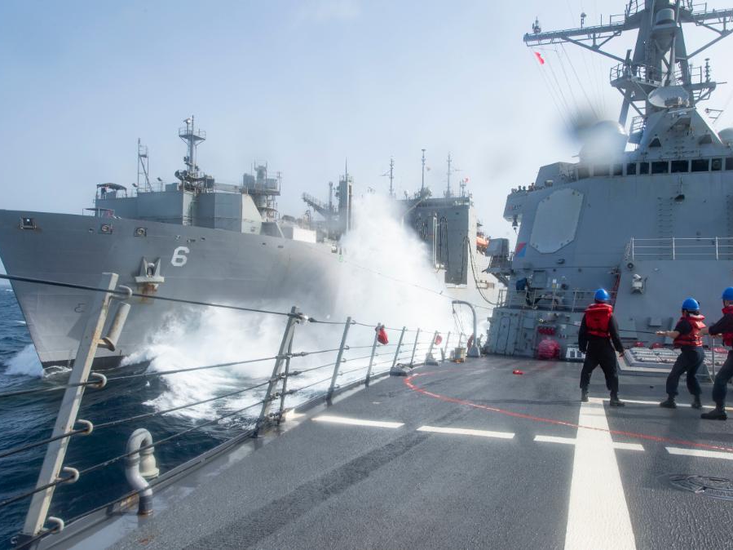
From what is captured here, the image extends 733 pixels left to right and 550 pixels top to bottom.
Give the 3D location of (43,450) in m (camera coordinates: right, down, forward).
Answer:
(-5.09, 2.77, 8.66)

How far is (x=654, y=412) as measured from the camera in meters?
5.87

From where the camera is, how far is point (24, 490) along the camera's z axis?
706 centimetres

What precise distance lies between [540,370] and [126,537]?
28.4 feet

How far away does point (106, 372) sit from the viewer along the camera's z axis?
1643cm

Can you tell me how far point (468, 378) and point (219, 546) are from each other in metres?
6.49

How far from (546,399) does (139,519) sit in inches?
198

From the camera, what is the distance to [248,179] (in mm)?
26234

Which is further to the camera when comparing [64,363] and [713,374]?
[64,363]

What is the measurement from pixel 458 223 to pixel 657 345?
29.0 meters

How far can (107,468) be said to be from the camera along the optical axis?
756cm

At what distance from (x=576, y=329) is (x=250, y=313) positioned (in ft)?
38.8

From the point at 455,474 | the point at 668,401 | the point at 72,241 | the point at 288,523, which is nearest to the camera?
the point at 288,523

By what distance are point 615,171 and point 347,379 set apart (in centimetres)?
932

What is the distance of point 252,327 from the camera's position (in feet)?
67.8

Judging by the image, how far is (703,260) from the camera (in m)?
12.0

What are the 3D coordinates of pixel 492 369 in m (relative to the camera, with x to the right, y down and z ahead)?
(2.37, 1.77, 10.27)

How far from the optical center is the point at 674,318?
11.8 metres

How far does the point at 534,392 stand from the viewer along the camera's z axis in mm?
7144

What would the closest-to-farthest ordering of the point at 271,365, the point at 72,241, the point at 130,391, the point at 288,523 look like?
the point at 288,523 < the point at 130,391 < the point at 72,241 < the point at 271,365

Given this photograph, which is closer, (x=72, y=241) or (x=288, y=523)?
(x=288, y=523)

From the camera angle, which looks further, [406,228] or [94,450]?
[406,228]

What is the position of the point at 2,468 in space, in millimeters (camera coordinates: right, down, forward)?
(-5190, 2759, 7833)
